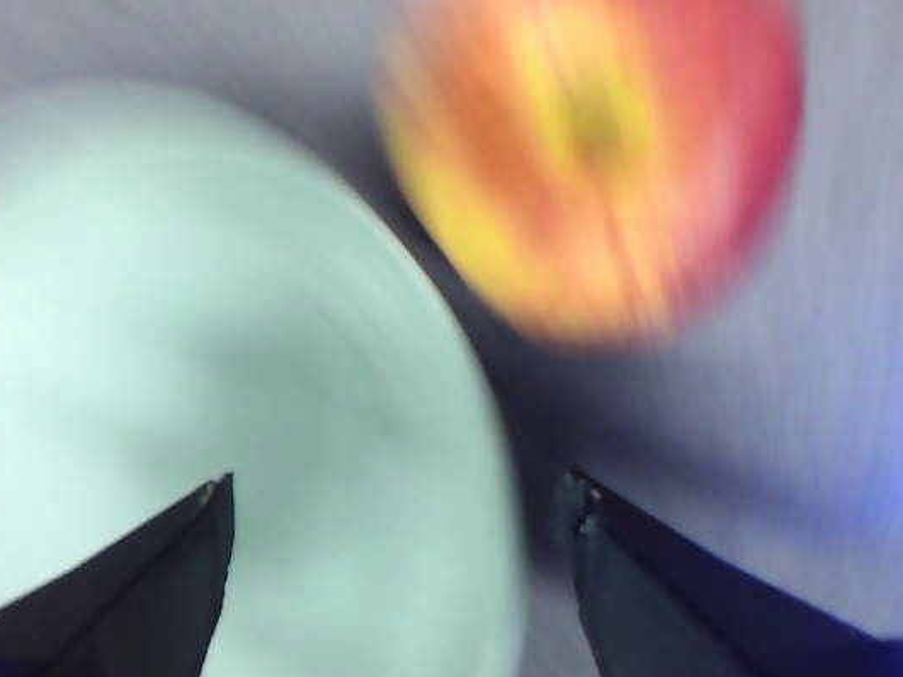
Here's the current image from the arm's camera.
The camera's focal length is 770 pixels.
Measure the gap from the fingertips to the apple at (590,135).
a: 16 cm b: 10 cm c: 24 cm d: 7 cm
d: 7 cm
From the wrist camera, does the plate at (99,393) show up left or right of the gripper?
a: right b: left
b: left
Project the fingertip-to-plate at (99,393) vector onto the approach axis: how long is it?
a: 2 cm b: 9 cm c: 18 cm d: 4 cm
b: 9 cm
